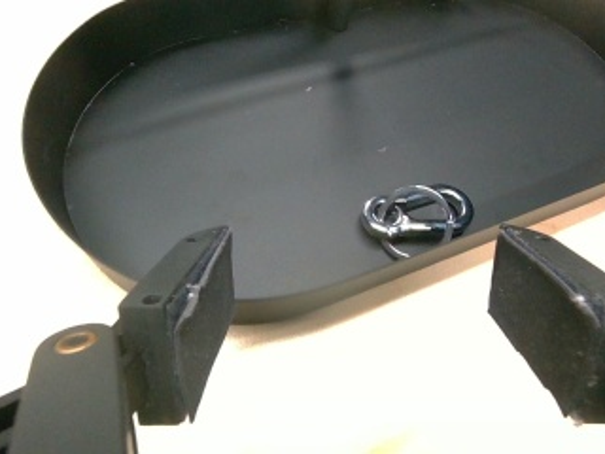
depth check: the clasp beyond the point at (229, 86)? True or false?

False.

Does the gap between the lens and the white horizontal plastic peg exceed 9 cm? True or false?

No white horizontal plastic peg in view, so I can't say.

